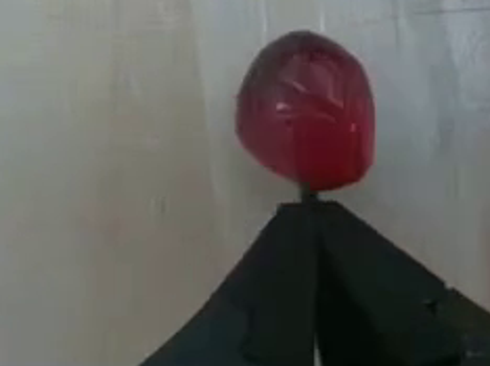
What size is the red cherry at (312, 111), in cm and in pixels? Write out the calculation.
Physical span ~ 2.2 cm
Opposite edges: (245, 78), (374, 142)
Span in the image = sqrt((374 - 245)**2 + (142 - 78)**2) = 144 px
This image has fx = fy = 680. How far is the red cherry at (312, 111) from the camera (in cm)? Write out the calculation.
Distance = focal length * physical span / span in the image = 680 * 2.2 / 144 = 10.4 cm
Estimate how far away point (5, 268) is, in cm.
11.6
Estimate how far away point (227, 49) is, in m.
0.117
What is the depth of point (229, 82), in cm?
11.7
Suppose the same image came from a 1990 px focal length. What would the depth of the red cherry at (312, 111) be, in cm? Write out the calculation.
Distance = focal length * physical span / span in the image = 1990 * 2.2 / 144 = 30.4 cm
